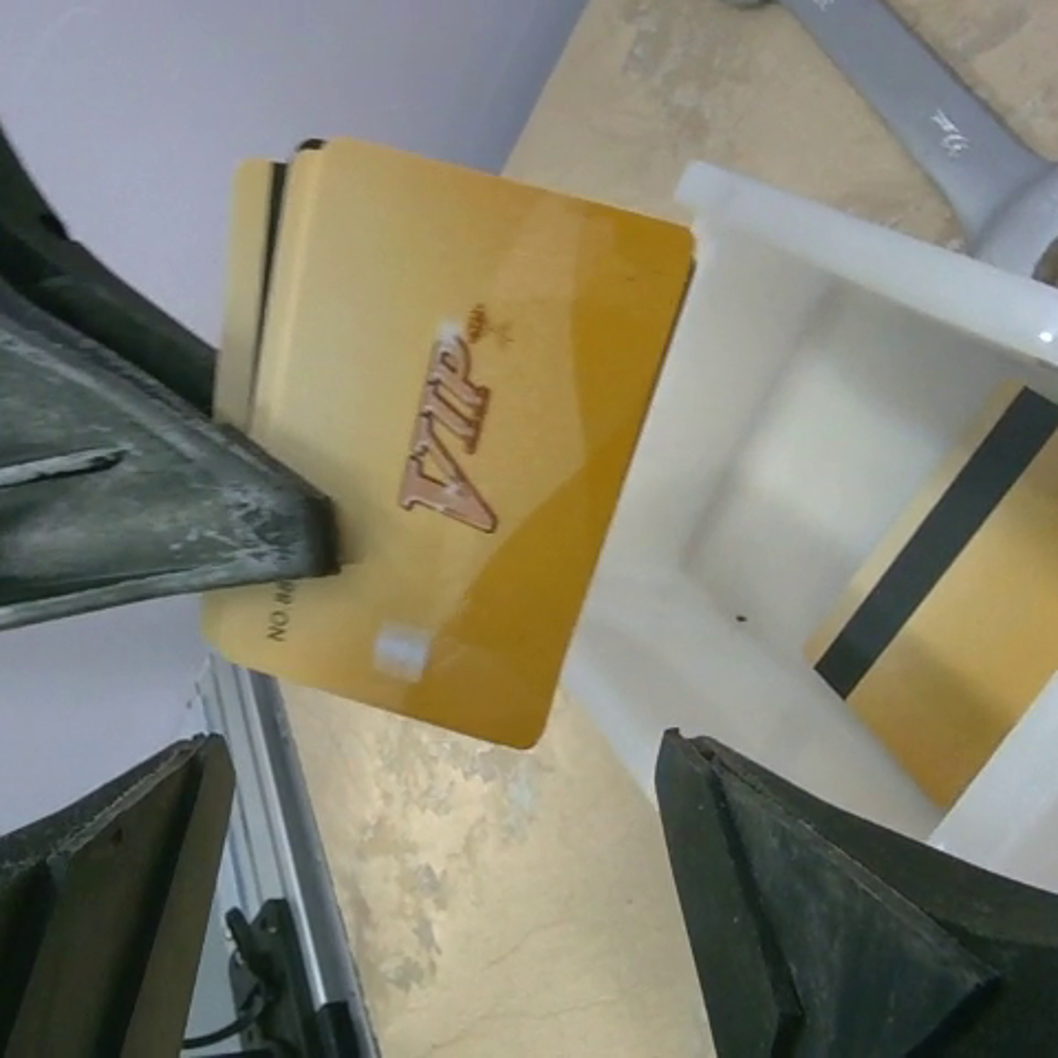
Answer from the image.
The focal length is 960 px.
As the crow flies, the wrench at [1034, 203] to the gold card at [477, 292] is 16.7 cm.
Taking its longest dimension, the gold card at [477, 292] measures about 8.4 cm.
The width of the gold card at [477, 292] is 5.7 cm.
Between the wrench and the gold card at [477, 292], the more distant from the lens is the wrench.
